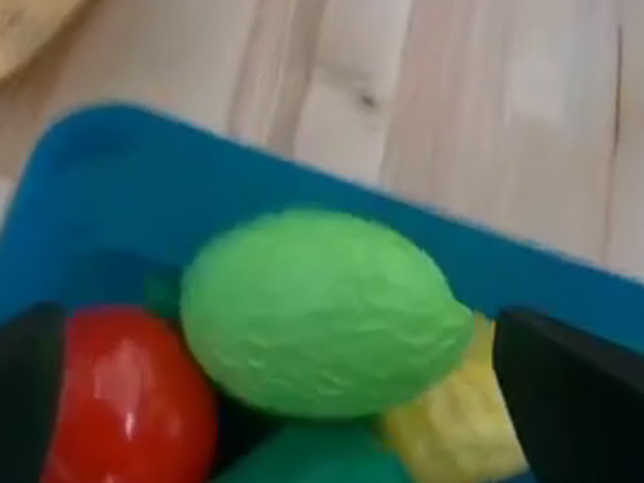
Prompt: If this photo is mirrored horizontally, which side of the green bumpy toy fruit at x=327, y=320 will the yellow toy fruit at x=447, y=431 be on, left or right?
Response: left

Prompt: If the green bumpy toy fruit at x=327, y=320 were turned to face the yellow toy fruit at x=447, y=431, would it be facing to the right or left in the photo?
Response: right

